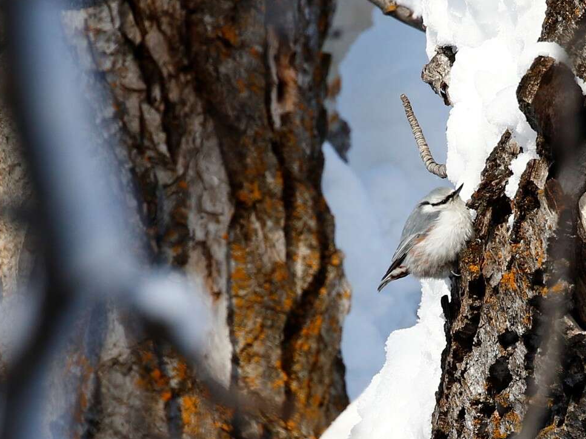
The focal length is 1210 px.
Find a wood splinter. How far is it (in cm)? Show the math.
Location: (422, 142)
Edges: (402, 94), (438, 177)
Size in the image = √((438 - 402)² + (177 - 94)²) = 90 px
True size ≈ 8.5 cm
Distance = focal length · true size / size in the image = 1210 · 8.5 / 90 = 114.3 cm
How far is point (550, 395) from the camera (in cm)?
90.4
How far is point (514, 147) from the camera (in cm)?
94.3
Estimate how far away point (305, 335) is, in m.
1.476
